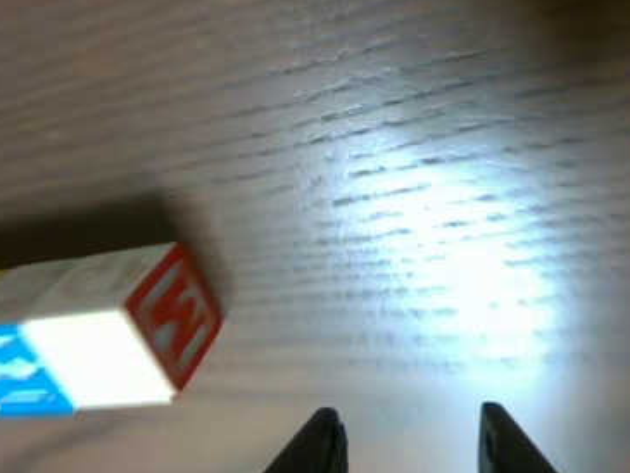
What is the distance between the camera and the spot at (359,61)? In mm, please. 112
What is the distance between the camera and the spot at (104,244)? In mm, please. 158
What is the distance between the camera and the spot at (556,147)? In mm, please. 109
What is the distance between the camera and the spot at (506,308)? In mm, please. 133
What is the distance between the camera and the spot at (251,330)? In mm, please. 160
